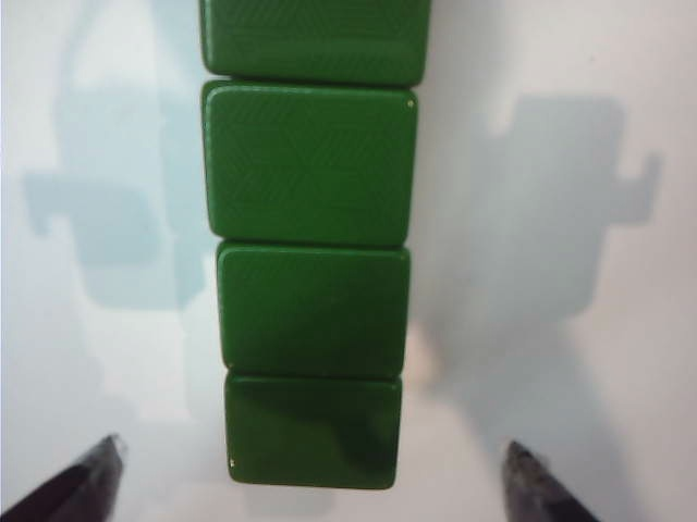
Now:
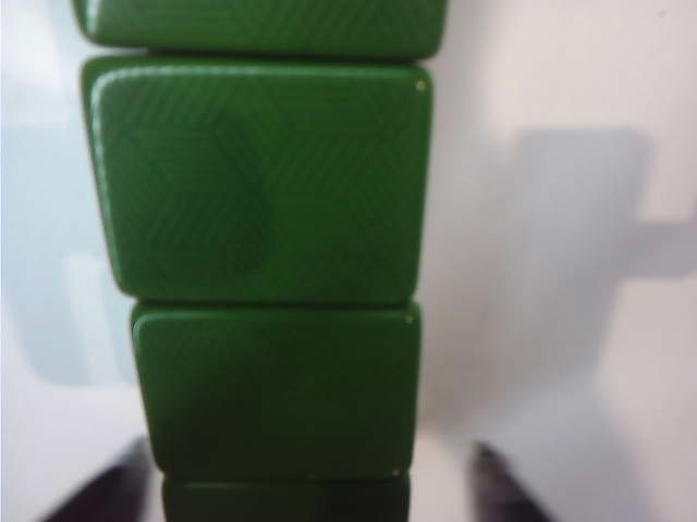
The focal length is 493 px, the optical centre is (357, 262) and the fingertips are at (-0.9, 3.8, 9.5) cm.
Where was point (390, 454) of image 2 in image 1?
[387, 359]
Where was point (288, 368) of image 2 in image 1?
[319, 289]
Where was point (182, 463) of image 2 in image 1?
[242, 361]
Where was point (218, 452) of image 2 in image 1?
[268, 353]
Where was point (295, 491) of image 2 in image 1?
[320, 387]
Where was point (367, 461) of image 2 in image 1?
[372, 364]
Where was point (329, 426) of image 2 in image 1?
[346, 335]
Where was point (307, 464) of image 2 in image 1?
[330, 365]
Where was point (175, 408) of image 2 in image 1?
[242, 317]
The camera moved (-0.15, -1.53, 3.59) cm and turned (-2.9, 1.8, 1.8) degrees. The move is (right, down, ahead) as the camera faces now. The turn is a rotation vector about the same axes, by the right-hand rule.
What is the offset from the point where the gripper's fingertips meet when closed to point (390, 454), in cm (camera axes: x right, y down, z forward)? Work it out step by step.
In image 1: (387, 359)
Lens distortion: small
Corrected for the turn = (387, 359) rotated by (2.9, -1.8, -1.8) degrees = (374, 332)
Shift in y = 332 - 454 = -122 px
Pixels from centre = 332 - 262 = 70 px
Depth = (focal length * move down - pixels from centre * move ahead) / shift = (493 * (-1.53) - 70 * 3.59) / (-122) = (-754.29 - 251.3) / (-122) = -1005.59 / (-122) = 8.2 cm
Right of the camera = (x - centre x) * depth / focal length = (390 - 357) * 8.2 / 493 = 0.5 cm
Down from the camera = (y - centre y) * depth / focal length = (454 - 262) * 8.2 / 493 = 3.2 cm
From the fingertips = (right, down, depth) - fingertips = (0.5, 3.2, 8.2) - (-0.9, 3.8, 9.5) = (1.4, -0.6, -1.3) cm
Is that point where the fingertips would close? maybe
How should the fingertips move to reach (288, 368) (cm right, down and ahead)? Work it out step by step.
In image 1: (319, 289)
Lens distortion: small
Corrected for the turn = (319, 289) rotated by (2.9, -1.8, -1.8) degrees = (304, 265)
Shift in y = 265 - 368 = -103 px
Pixels from centre = 265 - 262 = 3 px
Depth = (focal length * move down - pixels from centre * move ahead) / shift = (493 * (-1.53) - 3 * 3.59) / (-103) = (-754.29 - 10.77) / (-103) = -765.06 / (-103) = 7.4 cm
Right of the camera = (x - centre x) * depth / focal length = (288 - 357) * 7.4 / 493 = -1.0 cm
Down from the camera = (y - centre y) * depth / focal length = (368 - 262) * 7.4 / 493 = 1.6 cm
From the fingertips = (right, down, depth) - fingertips = (-1.0, 1.6, 7.4) - (-0.9, 3.8, 9.5) = (-0.1, -2.2, -2.1) cm
Is that point where the fingertips would close? no
